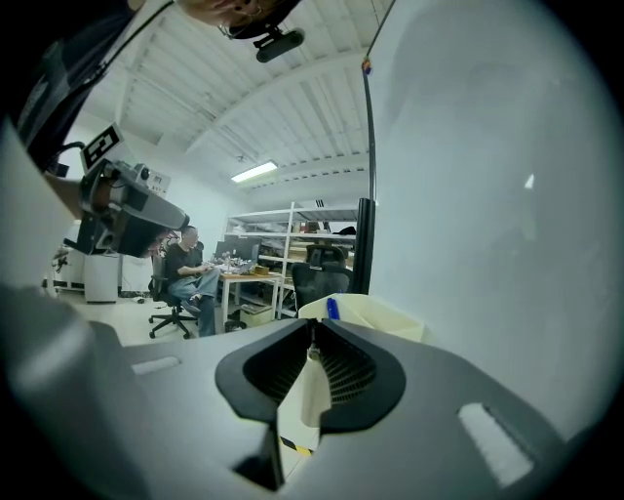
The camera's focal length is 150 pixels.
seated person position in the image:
(186, 278)
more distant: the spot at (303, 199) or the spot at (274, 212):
The spot at (303, 199)
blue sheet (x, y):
No blue sheet visible
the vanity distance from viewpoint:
Not found
